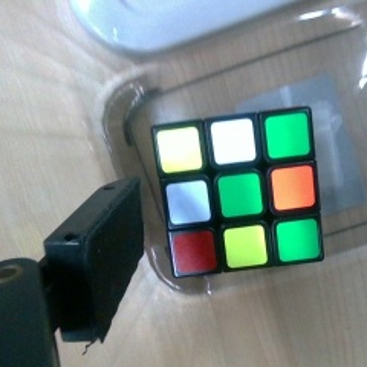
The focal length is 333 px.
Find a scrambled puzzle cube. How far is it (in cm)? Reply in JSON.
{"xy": [239, 192], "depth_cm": 11.5}
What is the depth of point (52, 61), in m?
0.170
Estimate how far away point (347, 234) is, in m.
0.181
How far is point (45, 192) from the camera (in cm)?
18.0
